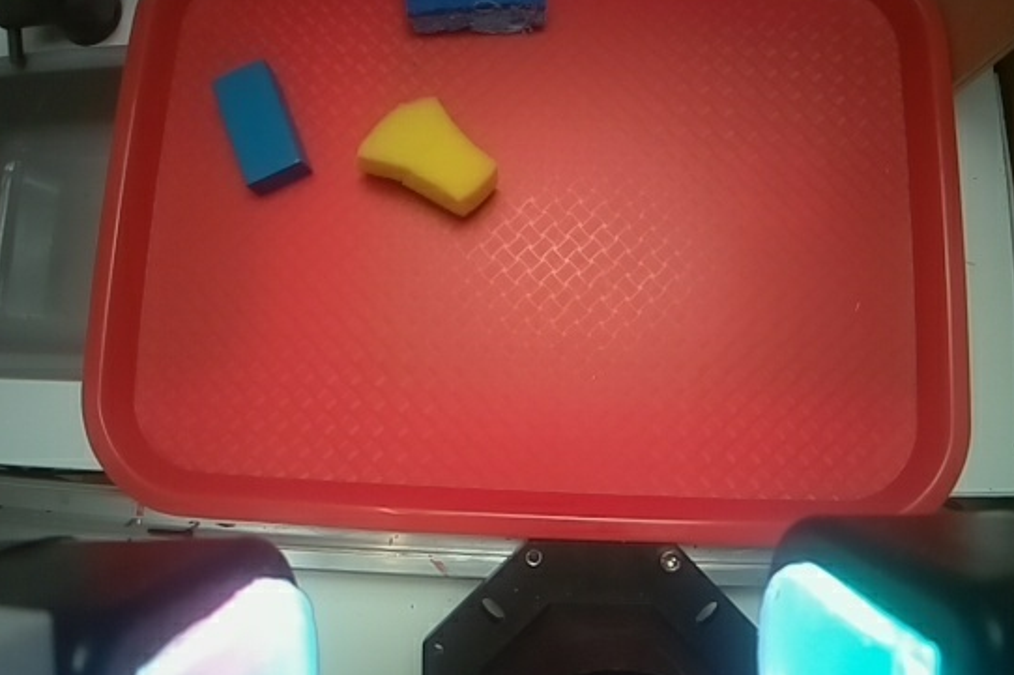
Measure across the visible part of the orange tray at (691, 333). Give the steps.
Physical size: about 40.9 cm
Edge pixels: (106, 211), (960, 243)
Apparent size = sqrt((960 - 106)^2 + (243 - 211)^2) = 855 px
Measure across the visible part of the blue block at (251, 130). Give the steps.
Physical size: about 3.0 cm
Edge pixels: (231, 138), (289, 117)
Apparent size = sqrt((289 - 231)^2 + (138 - 117)^2) = 62 px
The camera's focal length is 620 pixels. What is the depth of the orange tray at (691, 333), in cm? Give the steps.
Distance from the camera = focal length * physical size / apparent size = 620 * 40.9 / 855 = 29.7 cm
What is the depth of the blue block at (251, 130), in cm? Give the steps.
Distance from the camera = focal length * physical size / apparent size = 620 * 3.0 / 62 = 30.0 cm
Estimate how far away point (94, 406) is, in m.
0.278
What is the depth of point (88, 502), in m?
0.290
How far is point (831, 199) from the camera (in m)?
0.295
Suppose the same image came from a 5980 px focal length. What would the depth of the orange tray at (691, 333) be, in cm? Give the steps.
Distance from the camera = focal length * physical size / apparent size = 5980 * 40.9 / 855 = 286.1 cm
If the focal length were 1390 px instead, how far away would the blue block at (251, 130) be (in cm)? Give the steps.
Distance from the camera = focal length * physical size / apparent size = 1390 * 3.0 / 62 = 67.3 cm
